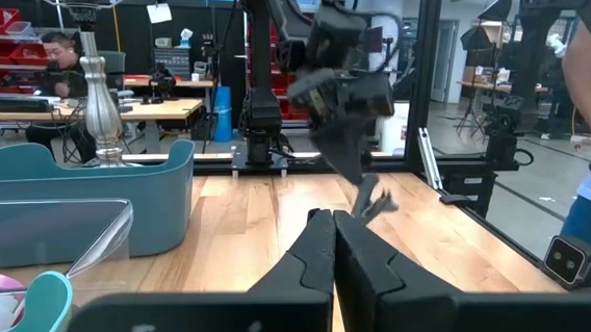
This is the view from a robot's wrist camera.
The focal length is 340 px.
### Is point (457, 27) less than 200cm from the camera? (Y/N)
N.

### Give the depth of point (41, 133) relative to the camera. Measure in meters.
2.131m.

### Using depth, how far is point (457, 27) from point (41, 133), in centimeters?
480.5cm.

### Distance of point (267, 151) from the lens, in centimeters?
76.9cm.

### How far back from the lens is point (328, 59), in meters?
0.428m.

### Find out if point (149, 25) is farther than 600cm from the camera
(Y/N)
N.

